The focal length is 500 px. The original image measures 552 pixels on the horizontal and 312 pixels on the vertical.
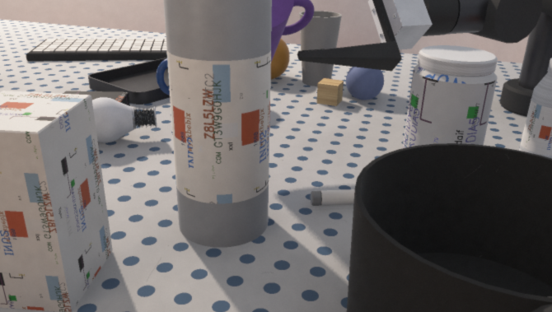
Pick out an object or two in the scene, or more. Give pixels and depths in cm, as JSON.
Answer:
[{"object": "box", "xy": [28, 197], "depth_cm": 29.4}, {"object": "jar", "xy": [451, 96], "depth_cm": 47.6}, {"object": "block", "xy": [329, 91], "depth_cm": 71.7}]

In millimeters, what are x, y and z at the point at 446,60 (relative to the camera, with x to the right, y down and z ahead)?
(162, -91, 470)

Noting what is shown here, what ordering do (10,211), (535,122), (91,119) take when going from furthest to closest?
(535,122), (91,119), (10,211)

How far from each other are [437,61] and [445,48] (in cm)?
4.8

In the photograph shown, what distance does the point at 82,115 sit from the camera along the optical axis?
12.88 inches

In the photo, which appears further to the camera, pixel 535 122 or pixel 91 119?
pixel 535 122

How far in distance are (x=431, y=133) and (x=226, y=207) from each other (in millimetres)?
234

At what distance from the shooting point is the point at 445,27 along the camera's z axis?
56.6 cm

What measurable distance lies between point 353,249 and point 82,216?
0.180 meters

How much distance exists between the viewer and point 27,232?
304 mm

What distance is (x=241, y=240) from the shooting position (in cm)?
40.0

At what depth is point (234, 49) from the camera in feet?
1.098

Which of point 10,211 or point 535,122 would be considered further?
point 535,122

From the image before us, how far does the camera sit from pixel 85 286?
0.345 meters

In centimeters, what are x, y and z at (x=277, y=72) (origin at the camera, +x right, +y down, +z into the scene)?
(0.2, -13.7, 81.1)

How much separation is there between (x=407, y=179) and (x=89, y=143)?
0.222 meters

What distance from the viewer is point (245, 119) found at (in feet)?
1.179

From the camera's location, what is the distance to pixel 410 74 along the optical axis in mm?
893
